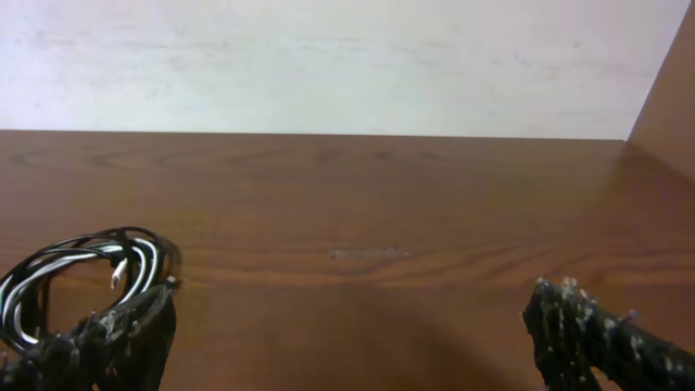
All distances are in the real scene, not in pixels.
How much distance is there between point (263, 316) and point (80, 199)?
30.1cm

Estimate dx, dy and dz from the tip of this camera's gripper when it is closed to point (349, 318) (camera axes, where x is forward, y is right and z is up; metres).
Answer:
(0.197, 0.004, -0.069)

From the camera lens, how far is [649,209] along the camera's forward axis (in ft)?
1.476

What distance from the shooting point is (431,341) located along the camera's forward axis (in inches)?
10.87

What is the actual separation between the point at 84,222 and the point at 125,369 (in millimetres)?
391

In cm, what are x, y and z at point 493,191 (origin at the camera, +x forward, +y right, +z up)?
(47.3, 20.1, 0.3)

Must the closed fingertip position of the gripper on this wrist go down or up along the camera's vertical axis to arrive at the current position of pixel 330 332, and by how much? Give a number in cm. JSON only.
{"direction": "down", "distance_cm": 7.6}

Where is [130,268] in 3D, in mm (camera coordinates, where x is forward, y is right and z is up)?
(304, -186, -65)

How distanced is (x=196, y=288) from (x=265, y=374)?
109 millimetres

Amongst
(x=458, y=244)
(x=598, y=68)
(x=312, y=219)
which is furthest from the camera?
(x=598, y=68)

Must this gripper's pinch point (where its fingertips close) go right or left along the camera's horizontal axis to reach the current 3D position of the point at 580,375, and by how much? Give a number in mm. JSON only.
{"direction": "right", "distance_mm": 55}

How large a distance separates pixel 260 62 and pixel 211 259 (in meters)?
0.337

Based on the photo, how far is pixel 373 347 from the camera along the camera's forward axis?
0.271 metres

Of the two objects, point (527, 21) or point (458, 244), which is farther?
point (527, 21)

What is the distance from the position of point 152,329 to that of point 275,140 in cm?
52.5

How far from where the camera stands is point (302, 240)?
0.375 meters

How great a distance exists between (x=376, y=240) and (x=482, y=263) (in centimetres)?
11.0

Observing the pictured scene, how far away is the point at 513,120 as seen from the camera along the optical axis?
2.026 feet

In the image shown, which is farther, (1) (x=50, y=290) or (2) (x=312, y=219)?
(2) (x=312, y=219)

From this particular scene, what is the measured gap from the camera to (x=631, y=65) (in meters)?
0.578

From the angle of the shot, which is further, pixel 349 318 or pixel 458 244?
pixel 458 244

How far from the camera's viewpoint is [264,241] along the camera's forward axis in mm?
371

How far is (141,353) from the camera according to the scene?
81mm

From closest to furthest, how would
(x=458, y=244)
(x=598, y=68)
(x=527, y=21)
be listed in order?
(x=458, y=244) → (x=527, y=21) → (x=598, y=68)

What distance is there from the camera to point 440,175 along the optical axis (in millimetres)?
507

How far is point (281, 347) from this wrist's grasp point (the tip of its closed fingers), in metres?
0.197

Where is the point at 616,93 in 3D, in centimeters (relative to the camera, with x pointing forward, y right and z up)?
(60.0, 46.8, 17.2)
